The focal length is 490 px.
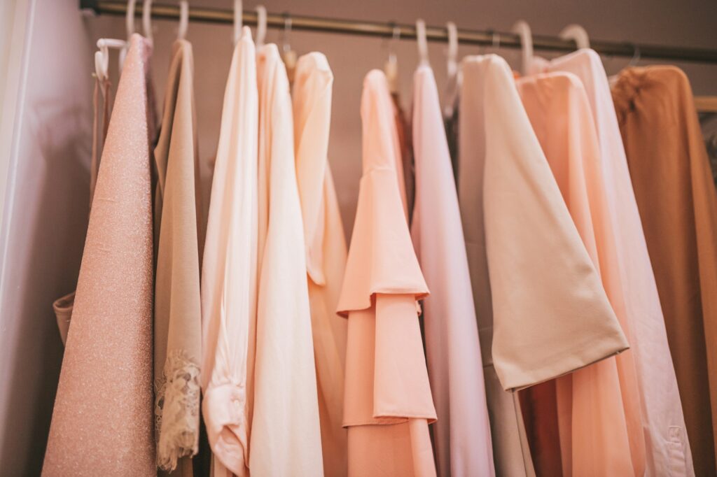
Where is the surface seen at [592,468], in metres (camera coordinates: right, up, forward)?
(0.28, -0.28, 0.59)

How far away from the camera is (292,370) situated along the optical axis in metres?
0.59

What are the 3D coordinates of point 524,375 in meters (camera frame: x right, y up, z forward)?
(0.20, -0.16, 0.58)

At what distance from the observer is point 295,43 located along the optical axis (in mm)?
1072

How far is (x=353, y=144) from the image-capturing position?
1.05 metres

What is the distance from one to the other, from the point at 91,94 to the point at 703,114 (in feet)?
3.72

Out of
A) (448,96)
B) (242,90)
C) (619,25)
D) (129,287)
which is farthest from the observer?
(619,25)

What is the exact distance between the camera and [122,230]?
1.92 feet

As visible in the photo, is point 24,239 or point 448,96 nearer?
point 24,239

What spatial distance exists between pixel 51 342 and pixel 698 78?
57.5 inches

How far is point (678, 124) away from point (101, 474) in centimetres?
92

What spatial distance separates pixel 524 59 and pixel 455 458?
26.9 inches

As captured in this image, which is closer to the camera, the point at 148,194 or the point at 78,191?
the point at 148,194

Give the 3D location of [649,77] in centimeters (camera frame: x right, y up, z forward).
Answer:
(49, 27, 81)

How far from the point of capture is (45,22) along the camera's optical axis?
706 mm

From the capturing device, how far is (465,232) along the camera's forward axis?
2.45ft

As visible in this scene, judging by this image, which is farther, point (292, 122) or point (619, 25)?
point (619, 25)

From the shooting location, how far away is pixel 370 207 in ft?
2.22

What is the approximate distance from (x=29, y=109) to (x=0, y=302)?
0.26 meters

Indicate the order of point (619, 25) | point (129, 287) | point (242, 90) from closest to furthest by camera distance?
1. point (129, 287)
2. point (242, 90)
3. point (619, 25)

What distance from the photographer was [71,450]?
515 millimetres

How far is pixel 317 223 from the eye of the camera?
0.72 meters

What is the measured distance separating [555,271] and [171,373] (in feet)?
1.54
